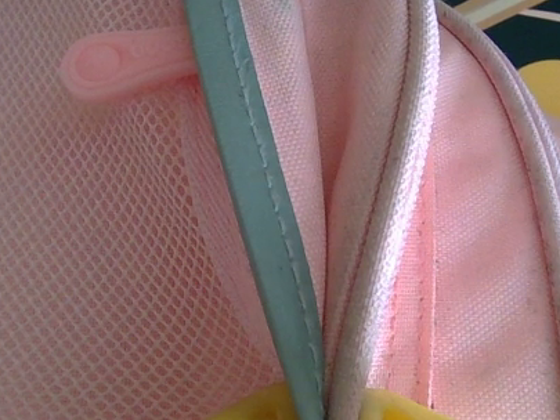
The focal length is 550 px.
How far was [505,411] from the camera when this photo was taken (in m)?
0.108

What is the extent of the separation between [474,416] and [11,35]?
0.425 feet

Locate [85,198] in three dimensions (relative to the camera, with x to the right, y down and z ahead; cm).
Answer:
(-4.1, -0.2, 11.9)

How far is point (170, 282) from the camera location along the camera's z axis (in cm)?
11.3

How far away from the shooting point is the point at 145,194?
0.383 ft

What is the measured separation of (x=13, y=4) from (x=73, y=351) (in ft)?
0.257

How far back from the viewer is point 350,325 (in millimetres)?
76

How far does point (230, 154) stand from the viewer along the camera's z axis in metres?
0.088

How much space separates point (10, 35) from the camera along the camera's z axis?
126mm

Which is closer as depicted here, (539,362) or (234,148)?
(234,148)

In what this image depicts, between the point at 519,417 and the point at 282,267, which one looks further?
the point at 519,417

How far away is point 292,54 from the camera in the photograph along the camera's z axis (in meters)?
0.105

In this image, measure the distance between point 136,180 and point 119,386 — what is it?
0.042 metres

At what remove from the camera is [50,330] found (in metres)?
0.112

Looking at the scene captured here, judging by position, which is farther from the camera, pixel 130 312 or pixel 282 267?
pixel 130 312

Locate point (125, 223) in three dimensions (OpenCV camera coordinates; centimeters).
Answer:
(-3.2, 0.3, 11.7)

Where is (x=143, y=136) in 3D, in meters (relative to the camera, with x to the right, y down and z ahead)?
(-0.029, -0.016, 0.118)

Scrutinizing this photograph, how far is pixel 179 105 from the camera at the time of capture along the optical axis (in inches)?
4.57

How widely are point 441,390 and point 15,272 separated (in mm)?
91

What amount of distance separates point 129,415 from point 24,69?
7.8cm
